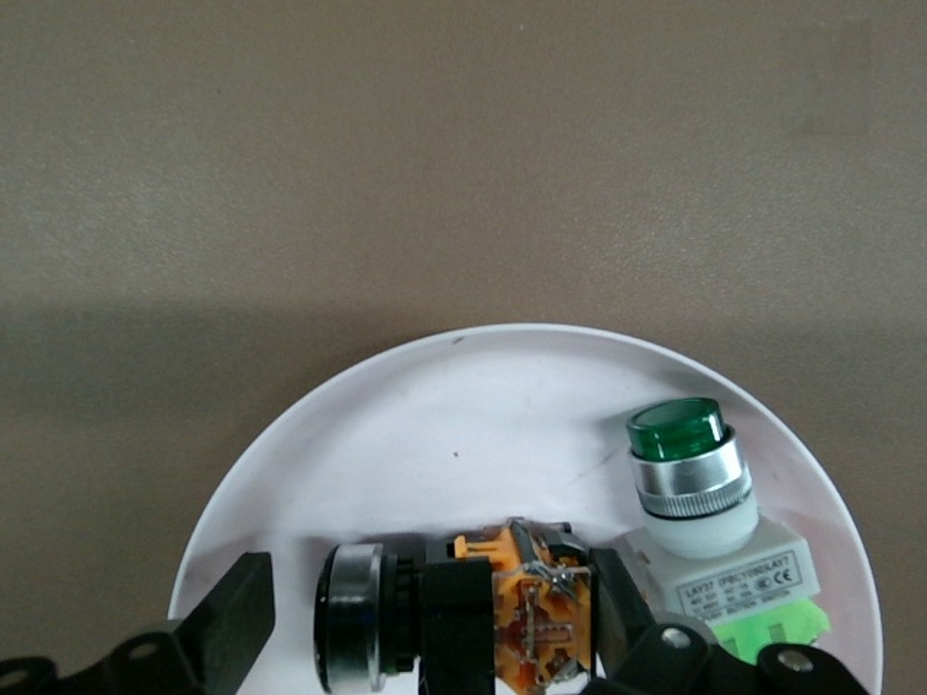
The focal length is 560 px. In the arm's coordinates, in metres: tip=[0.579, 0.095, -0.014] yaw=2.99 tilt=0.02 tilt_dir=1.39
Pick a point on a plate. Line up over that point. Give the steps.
Plate: at (461, 430)
Going straight down, the gripper lands at: (432, 565)
Error right in the image ≈ 0.009 m
Error up in the image ≈ 0.043 m
Image right, in the arm's axes = (cos(yaw), sin(yaw)) = (cos(2.99), sin(2.99)) = (-0.989, 0.151)
Image up, in the arm's axes = (-sin(yaw), cos(yaw)) = (-0.151, -0.989)
Move = error right · image right + error up · image up = 0.009 · (-0.989, 0.151) + 0.043 · (-0.151, -0.989) = (-0.015, -0.041) m
New position = tip + move = (0.579, 0.095) + (-0.015, -0.041) = (0.564, 0.054) m
Length of the move = √((-0.015)² + (-0.041)²) = 0.044 m
Lined up before moving (within 0.02 m)? 0.044 ≥ 0.02, so no
